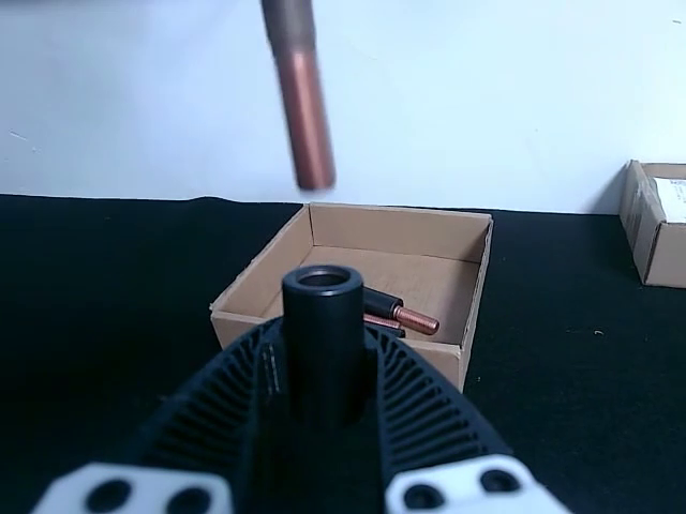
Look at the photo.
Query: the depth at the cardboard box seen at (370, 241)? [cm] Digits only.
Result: 40.7
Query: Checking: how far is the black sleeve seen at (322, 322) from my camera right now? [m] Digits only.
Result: 0.107
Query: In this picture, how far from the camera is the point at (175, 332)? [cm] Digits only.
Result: 34.7
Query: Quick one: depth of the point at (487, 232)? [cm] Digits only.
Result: 36.8
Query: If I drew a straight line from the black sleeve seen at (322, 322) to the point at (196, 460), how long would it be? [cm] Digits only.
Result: 3.8
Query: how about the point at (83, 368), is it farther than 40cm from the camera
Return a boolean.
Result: False
